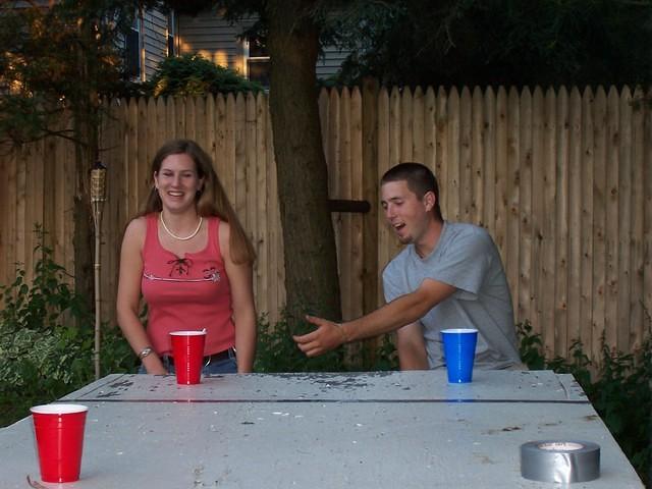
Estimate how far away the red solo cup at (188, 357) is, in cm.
420.0
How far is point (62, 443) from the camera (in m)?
2.75
